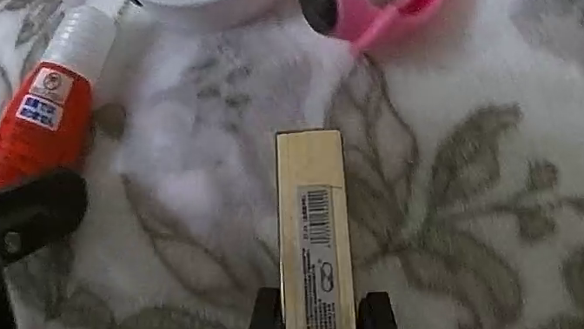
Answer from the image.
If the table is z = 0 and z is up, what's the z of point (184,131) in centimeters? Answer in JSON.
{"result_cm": 0.0}
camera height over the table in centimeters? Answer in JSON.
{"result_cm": 13.7}
